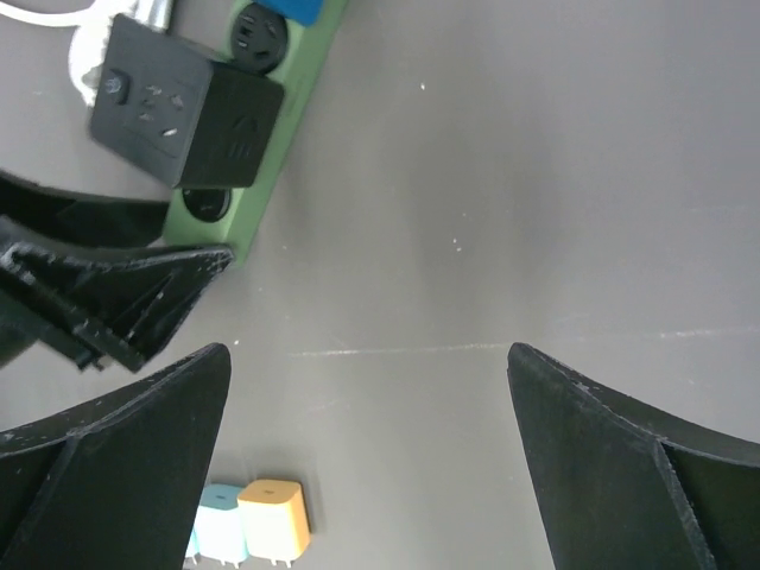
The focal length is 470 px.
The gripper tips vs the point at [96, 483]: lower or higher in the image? In the image, the gripper tips appear higher than the point at [96, 483].
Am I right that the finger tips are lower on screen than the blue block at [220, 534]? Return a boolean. False.
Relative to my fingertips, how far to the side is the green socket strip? 1.5 inches to the left, more or less.
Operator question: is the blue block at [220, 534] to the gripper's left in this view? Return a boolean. true
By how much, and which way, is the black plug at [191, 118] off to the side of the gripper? It comes to 3.0 inches to the left.
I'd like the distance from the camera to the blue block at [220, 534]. 13.0 inches from the camera.
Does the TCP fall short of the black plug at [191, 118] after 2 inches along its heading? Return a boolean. true
